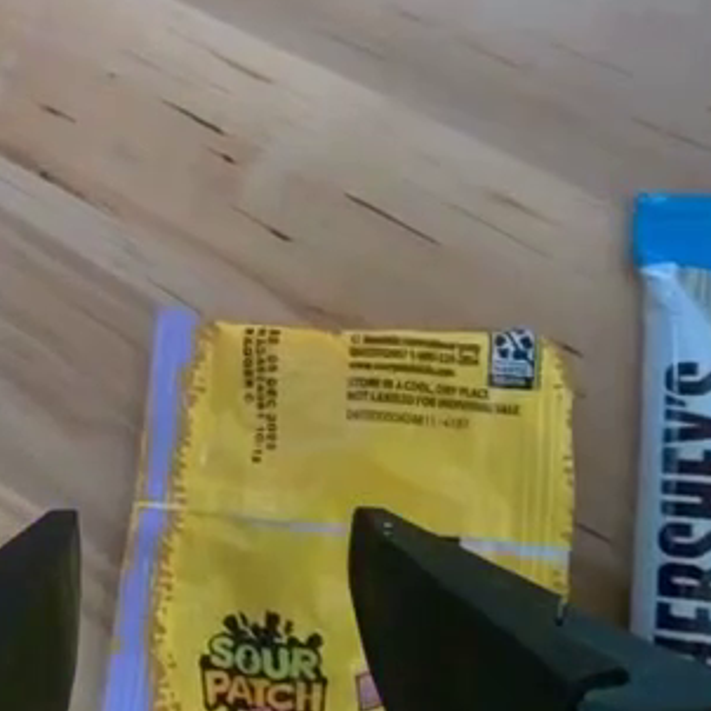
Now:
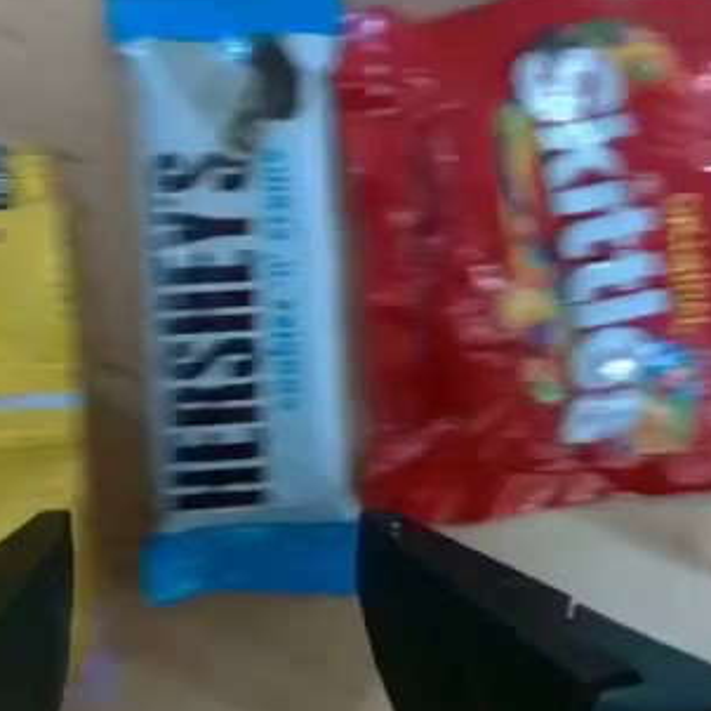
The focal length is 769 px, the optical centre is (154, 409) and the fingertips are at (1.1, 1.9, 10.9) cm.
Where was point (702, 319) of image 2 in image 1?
out of view
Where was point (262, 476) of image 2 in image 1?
out of view
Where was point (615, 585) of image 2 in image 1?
out of view
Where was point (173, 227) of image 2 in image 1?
[685, 424]
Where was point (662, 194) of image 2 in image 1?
out of view
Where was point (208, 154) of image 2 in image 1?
out of view
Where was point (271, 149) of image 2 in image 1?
out of view
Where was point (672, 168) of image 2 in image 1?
out of view
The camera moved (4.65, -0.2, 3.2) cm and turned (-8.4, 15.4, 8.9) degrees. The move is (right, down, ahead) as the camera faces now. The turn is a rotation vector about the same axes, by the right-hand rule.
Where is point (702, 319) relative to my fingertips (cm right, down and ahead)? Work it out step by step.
In image 1: out of view, so can't triangulate
Estimated depth ≈ 11.5 cm
Right of the camera = (x − centre x) × depth / focal length = (702 − 154) × 11.5 / 769 = 8.2 cm
Down from the camera = (y − centre y) × depth / focal length = (319 − 409) × 11.5 / 769 = -1.3 cm
Offset = (right, down, depth) − fingertips = (8.2, -1.3, 11.5) − (1.1, 1.9, 10.9) = (7.1, -3.2, 0.6) cm
Is that point where the fingertips would close? no
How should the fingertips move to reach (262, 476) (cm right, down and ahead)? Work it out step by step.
In image 1: out of view, so can't triangulate
Estimated depth ≈ 11.4 cm
Right of the camera = (x − centre x) × depth / focal length = (262 − 154) × 11.4 / 769 = 1.6 cm
Down from the camera = (y − centre y) × depth / focal length = (476 − 409) × 11.4 / 769 = 1.0 cm
Offset = (right, down, depth) − fingertips = (1.6, 1.0, 11.4) − (1.1, 1.9, 10.9) = (0.5, -0.9, 0.5) cm
Is that point where the fingertips would close? maybe
